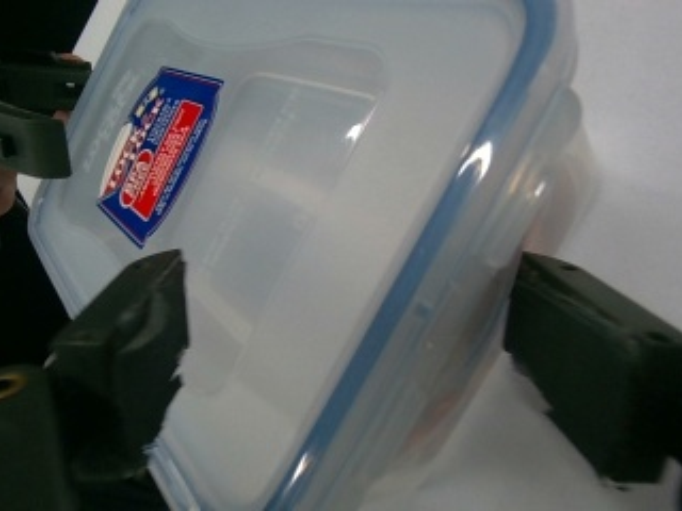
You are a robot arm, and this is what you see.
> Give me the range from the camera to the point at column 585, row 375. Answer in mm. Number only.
76
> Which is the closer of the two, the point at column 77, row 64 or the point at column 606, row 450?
point at column 606, row 450
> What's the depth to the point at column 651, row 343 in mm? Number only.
66
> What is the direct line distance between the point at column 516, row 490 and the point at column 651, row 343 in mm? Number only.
76
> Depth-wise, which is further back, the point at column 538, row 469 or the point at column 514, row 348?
point at column 538, row 469
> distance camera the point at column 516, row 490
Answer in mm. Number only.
124
